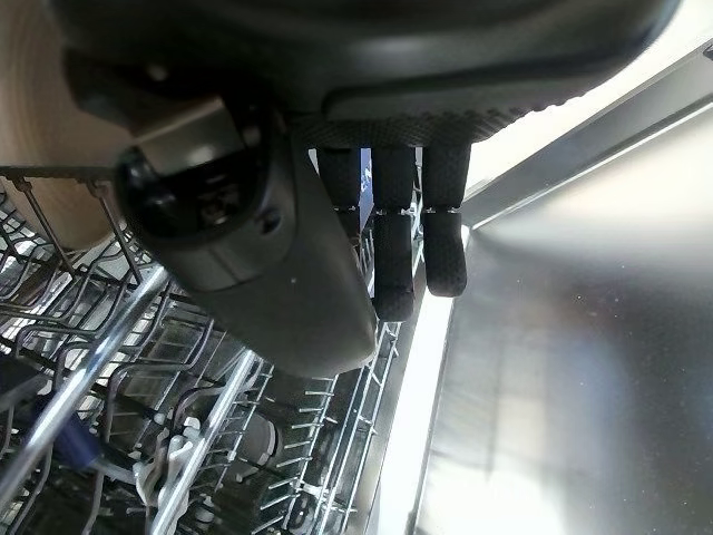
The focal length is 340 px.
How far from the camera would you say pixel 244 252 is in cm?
5.1

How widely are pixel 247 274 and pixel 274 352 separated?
0.026 metres

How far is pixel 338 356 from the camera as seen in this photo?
82 mm

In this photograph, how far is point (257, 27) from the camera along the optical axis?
1.54 inches

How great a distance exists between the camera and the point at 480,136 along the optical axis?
0.226 feet

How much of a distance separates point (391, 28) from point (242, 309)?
4.9cm

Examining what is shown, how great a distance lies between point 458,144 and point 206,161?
0.051 m

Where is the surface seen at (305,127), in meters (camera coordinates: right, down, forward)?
(-0.008, -0.025, 0.056)

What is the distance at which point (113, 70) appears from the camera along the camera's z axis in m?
0.042

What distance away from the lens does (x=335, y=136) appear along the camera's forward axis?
64 mm

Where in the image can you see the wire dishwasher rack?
(145, 369)

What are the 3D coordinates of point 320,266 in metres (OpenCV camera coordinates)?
(-0.006, -0.002, 0.060)

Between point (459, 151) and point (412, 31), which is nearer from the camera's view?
point (412, 31)

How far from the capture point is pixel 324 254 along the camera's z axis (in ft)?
0.199

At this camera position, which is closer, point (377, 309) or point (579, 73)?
point (579, 73)

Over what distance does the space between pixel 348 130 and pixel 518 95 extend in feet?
0.094

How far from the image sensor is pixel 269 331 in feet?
0.224

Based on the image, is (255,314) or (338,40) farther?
(255,314)
